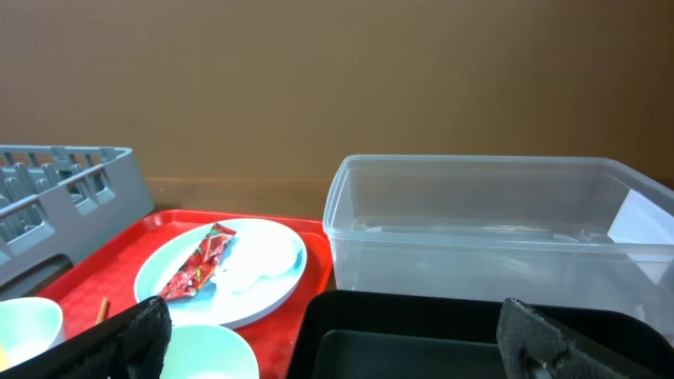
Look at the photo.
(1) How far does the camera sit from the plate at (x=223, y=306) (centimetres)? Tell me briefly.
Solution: 34.4 cm or so.
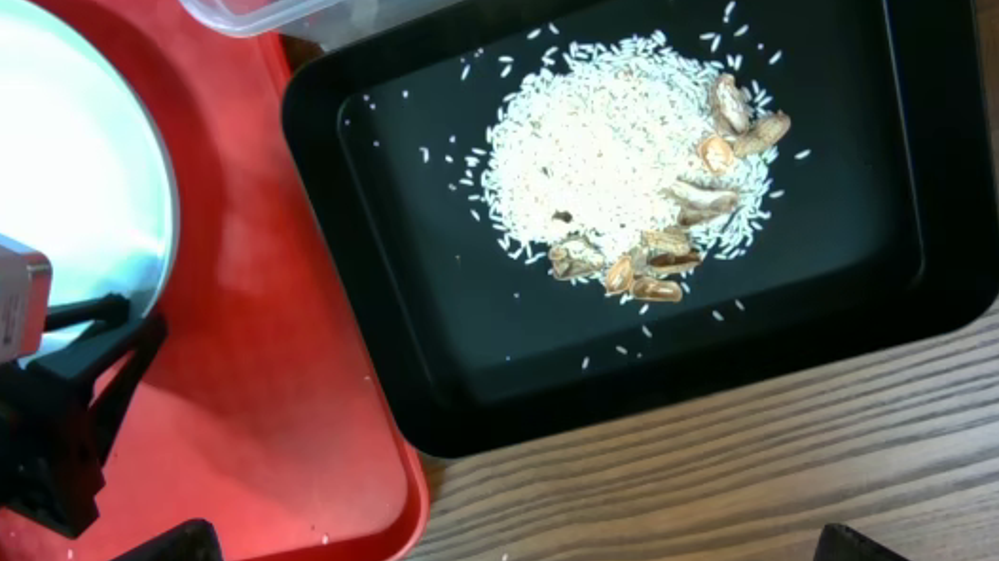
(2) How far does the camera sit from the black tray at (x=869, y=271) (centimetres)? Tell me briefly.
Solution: 28.7 cm or so.
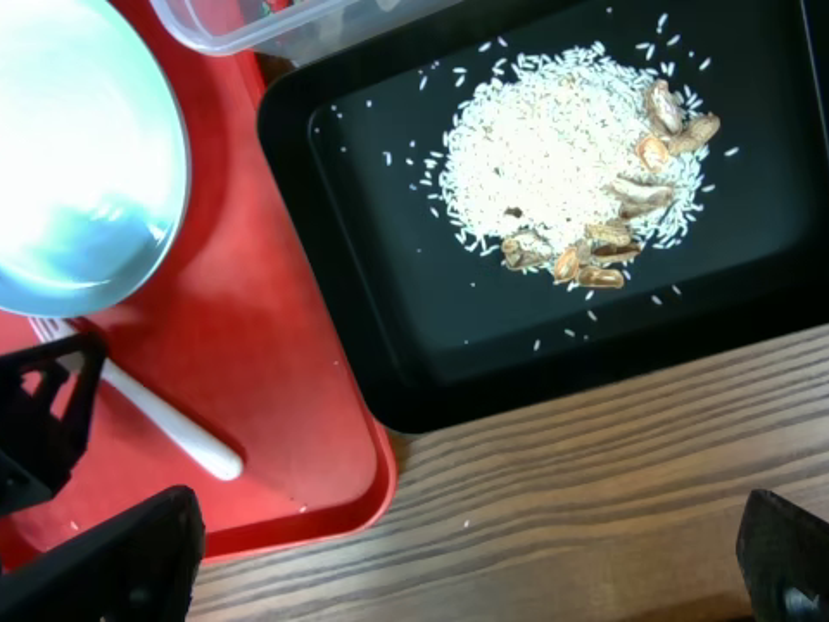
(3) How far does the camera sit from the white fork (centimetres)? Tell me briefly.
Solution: 34.3 cm or so.
